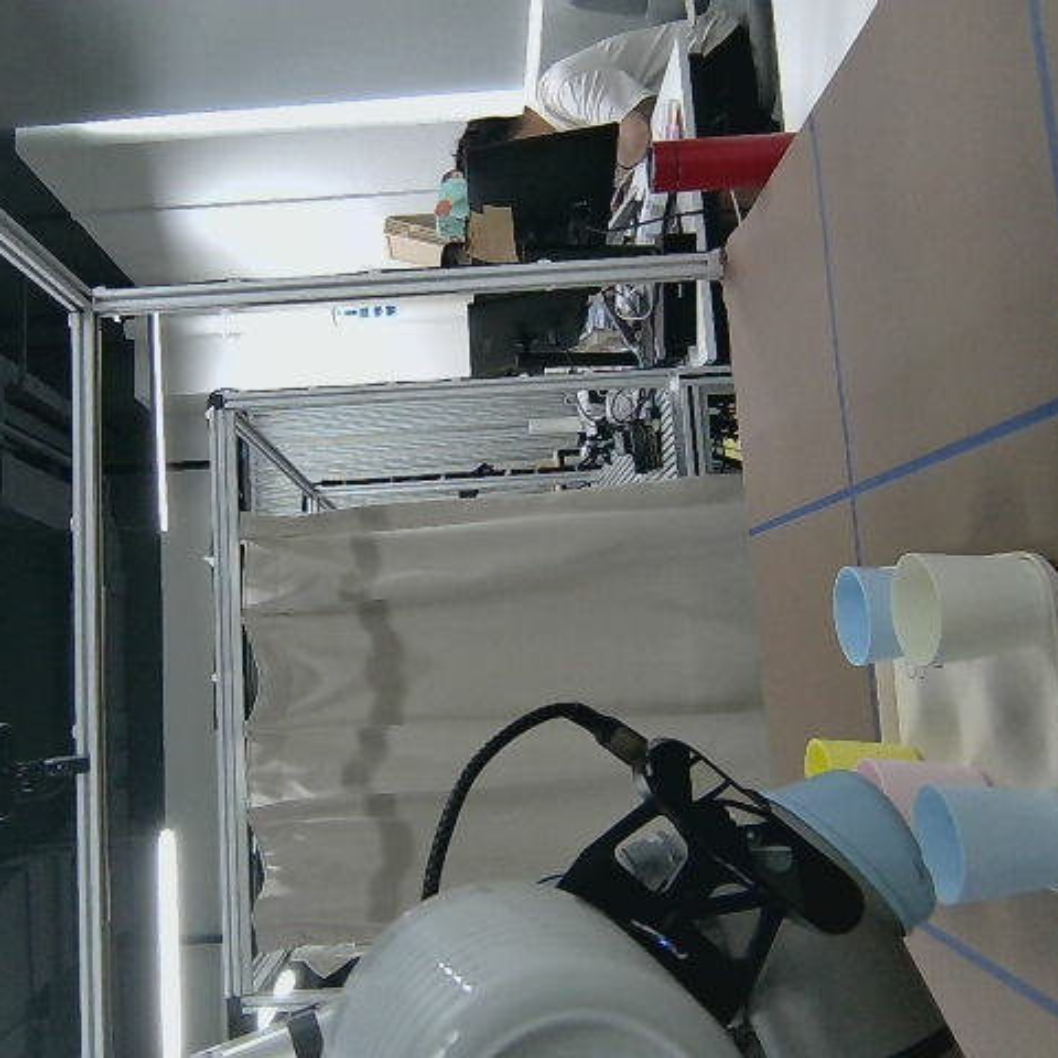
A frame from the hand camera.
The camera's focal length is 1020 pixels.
Tell me: right or left, which way does the pink cup near [900, 781] have to move to be centred across the width of the photo?
Answer:
left
From the blue cup near [865, 633], in which camera directions and by how much does the pink cup near [900, 781] lie? Left/right, up/down, forward/back please. Give it in cm. Positive means right and up and forward.
Answer:
(+1.3, -10.4, -3.2)
